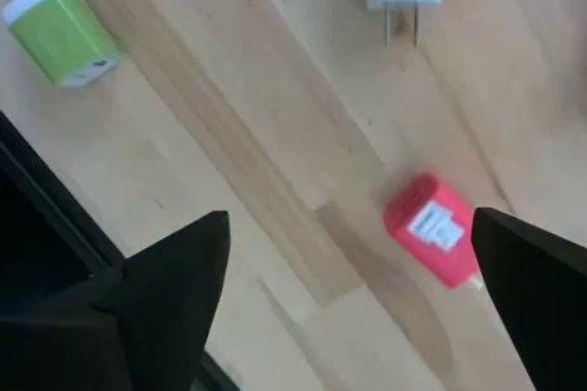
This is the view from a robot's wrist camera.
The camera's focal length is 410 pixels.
hand lateral shift for the red-pink block at x=433, y=228 ... right 3.6 cm
hand lateral shift for the green plug at x=62, y=31 ... left 11.6 cm
remaining end effector advance to the red-pink block at x=433, y=228 ... 5.6 cm
Gripper-view vertical move to the green plug at x=62, y=31 ... up
